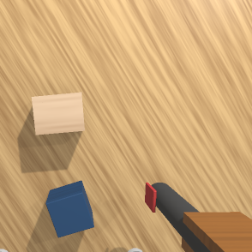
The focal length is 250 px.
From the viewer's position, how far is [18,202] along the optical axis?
0.169 meters

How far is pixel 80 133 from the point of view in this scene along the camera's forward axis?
0.173 m

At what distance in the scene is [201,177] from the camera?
19.3 cm

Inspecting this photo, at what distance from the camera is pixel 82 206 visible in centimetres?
15.3

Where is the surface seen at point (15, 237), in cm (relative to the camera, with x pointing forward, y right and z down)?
(17.2, -8.2, 8.5)

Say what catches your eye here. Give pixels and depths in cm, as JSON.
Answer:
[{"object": "block", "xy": [58, 113], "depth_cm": 15.1}, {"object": "cube", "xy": [69, 209], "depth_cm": 15.2}]

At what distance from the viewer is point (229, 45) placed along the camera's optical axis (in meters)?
0.186

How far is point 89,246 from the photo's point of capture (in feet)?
0.601

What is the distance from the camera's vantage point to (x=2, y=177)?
0.165 metres

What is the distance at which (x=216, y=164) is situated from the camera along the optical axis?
19.4cm
